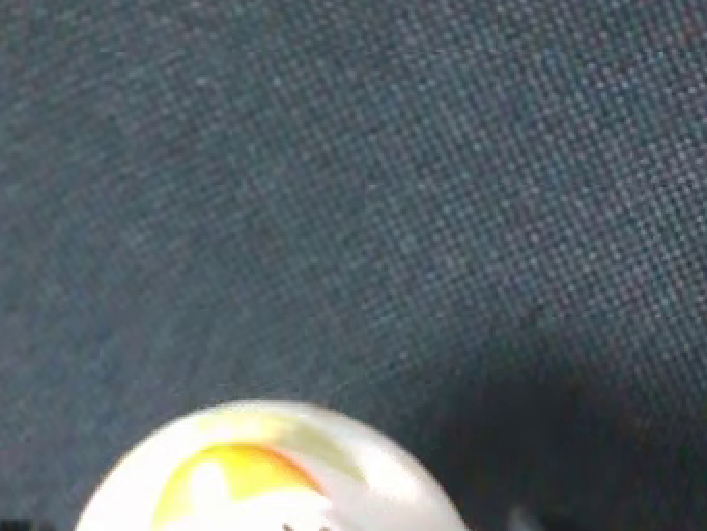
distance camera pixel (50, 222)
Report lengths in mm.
Approximately 209mm
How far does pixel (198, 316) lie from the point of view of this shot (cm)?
Approximately 21.6cm
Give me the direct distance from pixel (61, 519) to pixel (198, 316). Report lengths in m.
Approximately 0.046m
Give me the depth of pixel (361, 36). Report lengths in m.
Approximately 0.207m
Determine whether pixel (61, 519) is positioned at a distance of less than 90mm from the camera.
No
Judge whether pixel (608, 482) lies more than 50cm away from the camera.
No
